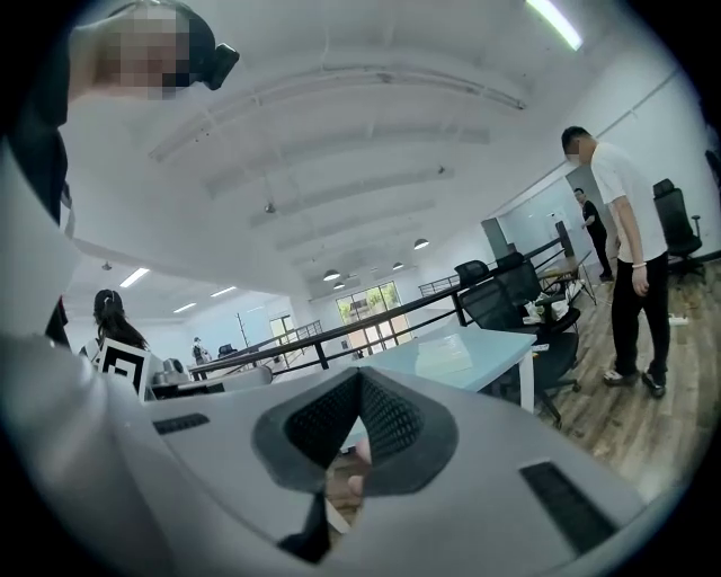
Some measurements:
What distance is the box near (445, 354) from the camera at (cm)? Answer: Close to 71.8 cm.
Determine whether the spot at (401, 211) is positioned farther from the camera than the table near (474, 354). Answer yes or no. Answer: yes
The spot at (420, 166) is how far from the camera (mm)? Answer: It's roughly 3607 mm from the lens.
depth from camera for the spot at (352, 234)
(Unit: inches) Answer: The spot at (352, 234) sits about 229.7 in away.
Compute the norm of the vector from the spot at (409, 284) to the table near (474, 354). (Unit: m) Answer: That's roughly 8.004 m.
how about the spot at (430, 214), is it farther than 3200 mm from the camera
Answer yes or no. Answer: yes
